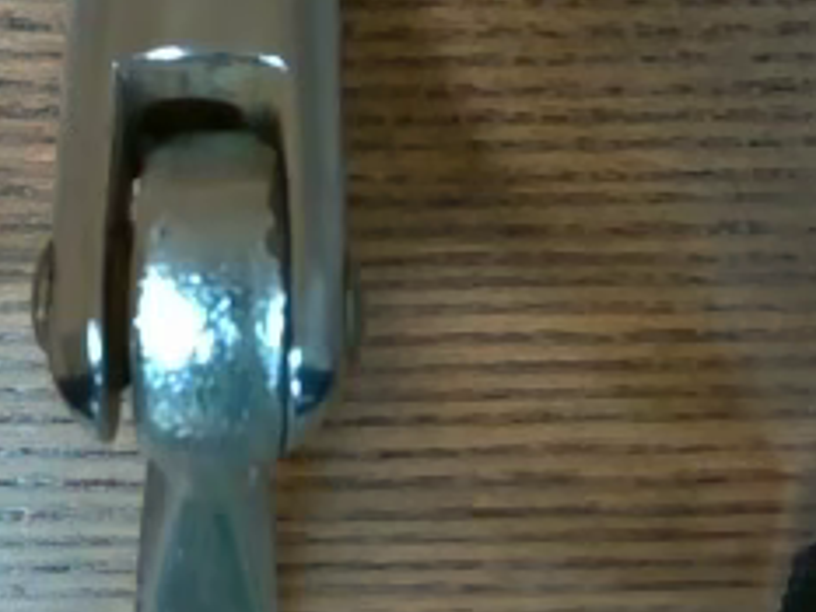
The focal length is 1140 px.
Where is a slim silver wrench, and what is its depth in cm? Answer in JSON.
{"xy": [197, 302], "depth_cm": 5.8}
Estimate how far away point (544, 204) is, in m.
0.088
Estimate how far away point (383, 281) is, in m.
0.090
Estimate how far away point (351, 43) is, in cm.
8.3
